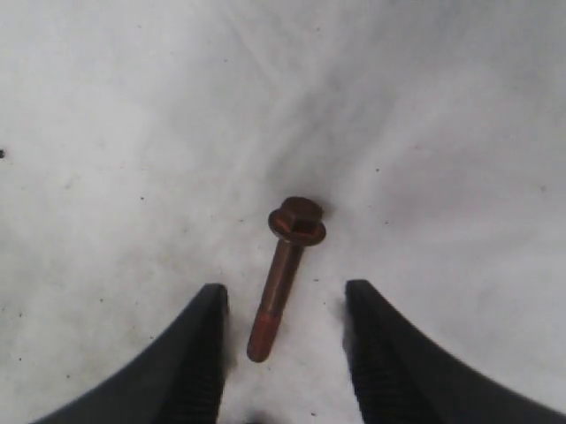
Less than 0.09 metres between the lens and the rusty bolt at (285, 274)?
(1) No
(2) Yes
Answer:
1
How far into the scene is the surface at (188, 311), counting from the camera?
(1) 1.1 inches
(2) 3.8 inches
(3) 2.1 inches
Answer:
2
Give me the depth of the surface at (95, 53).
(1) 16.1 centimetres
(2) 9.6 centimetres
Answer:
1
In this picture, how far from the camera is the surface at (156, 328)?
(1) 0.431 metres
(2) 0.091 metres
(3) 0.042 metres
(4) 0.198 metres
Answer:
4
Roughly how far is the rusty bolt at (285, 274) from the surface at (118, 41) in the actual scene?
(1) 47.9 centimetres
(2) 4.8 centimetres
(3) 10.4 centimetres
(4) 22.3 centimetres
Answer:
3
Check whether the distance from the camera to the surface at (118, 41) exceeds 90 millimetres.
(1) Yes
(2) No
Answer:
1
